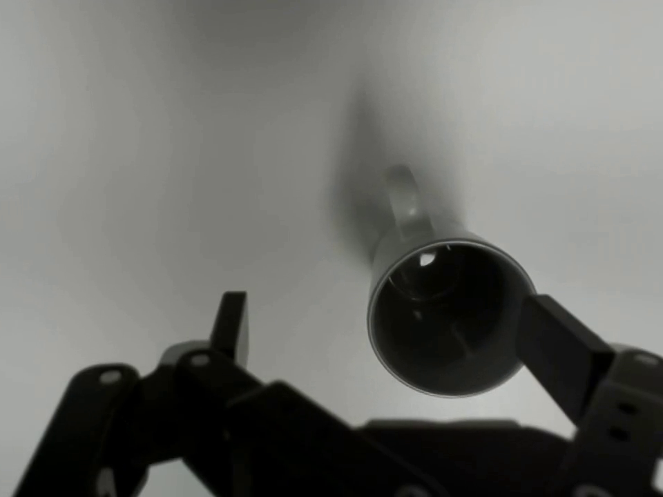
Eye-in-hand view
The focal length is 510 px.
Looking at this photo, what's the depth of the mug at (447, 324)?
The depth of the mug at (447, 324) is 35.1 cm.

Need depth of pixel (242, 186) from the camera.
Pixel (242, 186) sits 36.9 cm from the camera.

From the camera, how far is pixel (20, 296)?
From the lens, pixel (20, 296) is about 40.0 cm away.

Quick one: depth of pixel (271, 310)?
Pixel (271, 310) sits 39.3 cm from the camera.

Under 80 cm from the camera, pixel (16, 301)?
yes

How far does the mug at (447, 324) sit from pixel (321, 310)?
distance from pixel (321, 310) to the mug at (447, 324) is roughly 9.5 cm

